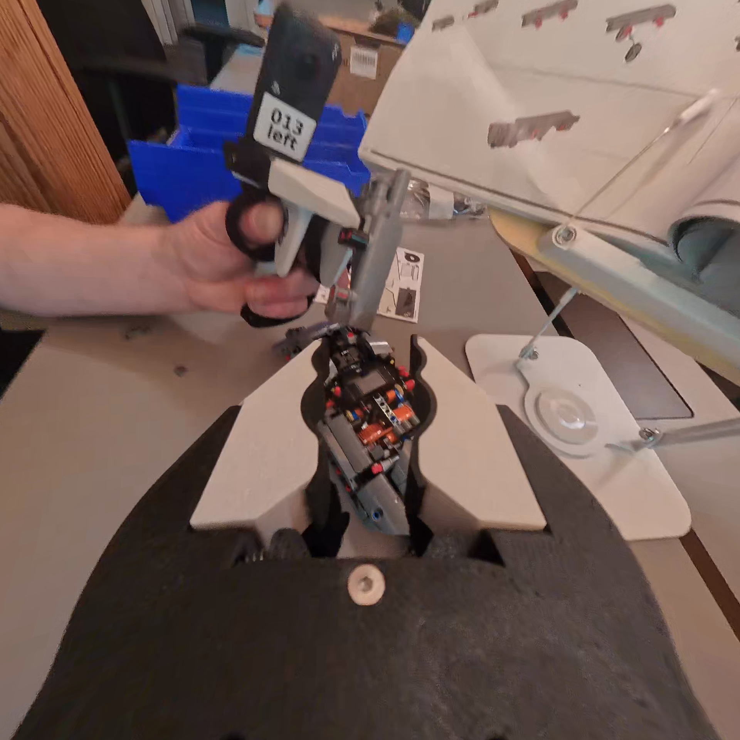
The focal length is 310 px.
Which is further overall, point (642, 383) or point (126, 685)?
point (642, 383)

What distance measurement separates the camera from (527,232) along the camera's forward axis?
0.726 ft

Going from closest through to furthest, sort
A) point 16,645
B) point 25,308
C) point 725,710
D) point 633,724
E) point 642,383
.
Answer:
point 633,724
point 16,645
point 725,710
point 25,308
point 642,383

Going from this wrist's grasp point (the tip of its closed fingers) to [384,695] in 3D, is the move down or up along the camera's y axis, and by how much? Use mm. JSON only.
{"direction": "down", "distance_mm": 56}

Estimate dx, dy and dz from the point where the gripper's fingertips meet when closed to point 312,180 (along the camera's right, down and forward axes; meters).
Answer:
(-0.029, -0.079, 0.002)

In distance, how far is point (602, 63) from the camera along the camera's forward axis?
194 mm

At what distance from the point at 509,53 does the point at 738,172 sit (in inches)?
6.87

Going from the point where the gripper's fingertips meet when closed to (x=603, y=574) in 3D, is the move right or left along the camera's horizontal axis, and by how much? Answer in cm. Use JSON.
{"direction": "right", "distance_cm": 4.1}

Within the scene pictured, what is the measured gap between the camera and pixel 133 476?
247 mm

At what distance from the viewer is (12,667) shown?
180 mm

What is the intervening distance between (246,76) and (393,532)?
3.858 feet

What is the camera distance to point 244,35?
0.97 meters

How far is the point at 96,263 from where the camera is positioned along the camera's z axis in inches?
10.78

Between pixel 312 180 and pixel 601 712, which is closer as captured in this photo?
pixel 601 712

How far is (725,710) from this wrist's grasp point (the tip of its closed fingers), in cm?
34.4

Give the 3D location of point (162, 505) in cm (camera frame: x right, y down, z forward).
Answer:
(-4.3, 2.8, 6.5)

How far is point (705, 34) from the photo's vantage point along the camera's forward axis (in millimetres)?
173

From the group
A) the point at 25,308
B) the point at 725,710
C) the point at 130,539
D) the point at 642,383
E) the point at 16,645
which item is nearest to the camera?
the point at 130,539

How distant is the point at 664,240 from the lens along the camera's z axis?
6.78 inches

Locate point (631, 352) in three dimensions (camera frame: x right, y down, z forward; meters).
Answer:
(0.339, -0.023, 0.403)

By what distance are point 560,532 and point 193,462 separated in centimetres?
8.1

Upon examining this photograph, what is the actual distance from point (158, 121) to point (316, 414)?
40.95 inches

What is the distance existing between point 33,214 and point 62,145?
328 millimetres

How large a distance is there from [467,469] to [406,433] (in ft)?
0.55

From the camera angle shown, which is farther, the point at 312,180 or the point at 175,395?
the point at 175,395

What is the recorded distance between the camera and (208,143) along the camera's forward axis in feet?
1.69

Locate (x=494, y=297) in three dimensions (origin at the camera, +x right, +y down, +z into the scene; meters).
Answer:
(0.174, -0.101, 0.434)
